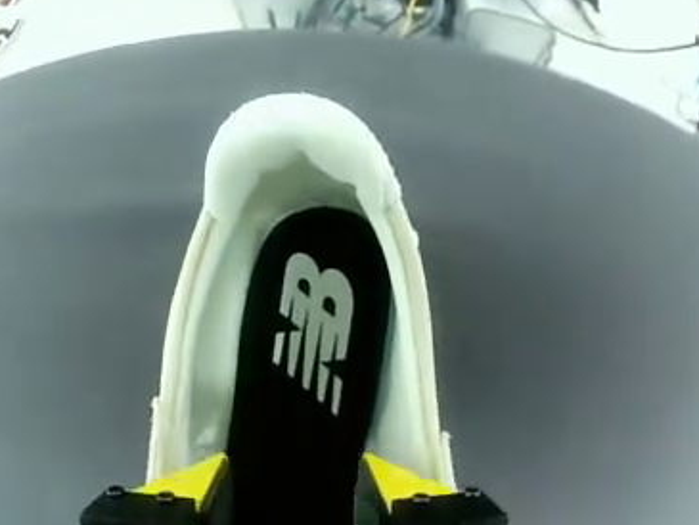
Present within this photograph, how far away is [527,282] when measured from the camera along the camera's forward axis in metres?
0.200

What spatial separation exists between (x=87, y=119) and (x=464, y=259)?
251 millimetres

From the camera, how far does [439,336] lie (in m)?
0.195

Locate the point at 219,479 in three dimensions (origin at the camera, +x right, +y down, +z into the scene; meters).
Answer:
(-0.034, 0.058, 0.093)

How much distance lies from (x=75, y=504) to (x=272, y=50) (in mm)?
311

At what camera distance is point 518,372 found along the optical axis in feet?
0.630

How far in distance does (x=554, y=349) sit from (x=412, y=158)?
0.417ft

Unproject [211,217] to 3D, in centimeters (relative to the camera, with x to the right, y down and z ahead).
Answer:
(-4.0, -1.4, 11.2)

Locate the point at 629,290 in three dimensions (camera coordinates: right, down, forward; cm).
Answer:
(16.9, 1.1, 20.1)

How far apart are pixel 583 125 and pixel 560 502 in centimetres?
22.7

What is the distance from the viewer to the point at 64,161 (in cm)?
21.2

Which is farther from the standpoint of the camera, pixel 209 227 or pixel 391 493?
pixel 209 227

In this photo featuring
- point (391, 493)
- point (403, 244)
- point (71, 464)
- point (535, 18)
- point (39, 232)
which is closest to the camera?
point (391, 493)

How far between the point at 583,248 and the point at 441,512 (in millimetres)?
181

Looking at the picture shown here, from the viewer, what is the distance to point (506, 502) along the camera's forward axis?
7.05 inches

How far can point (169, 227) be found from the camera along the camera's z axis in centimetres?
20.4

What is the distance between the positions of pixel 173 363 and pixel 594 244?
0.223 metres

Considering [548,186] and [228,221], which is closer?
[228,221]

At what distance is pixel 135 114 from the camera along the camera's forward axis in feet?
0.714

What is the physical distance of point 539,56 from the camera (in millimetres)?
872

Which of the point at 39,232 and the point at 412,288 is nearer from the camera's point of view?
the point at 412,288

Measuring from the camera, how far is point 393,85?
22.1cm

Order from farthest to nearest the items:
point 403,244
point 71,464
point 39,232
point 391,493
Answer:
1. point 39,232
2. point 71,464
3. point 403,244
4. point 391,493
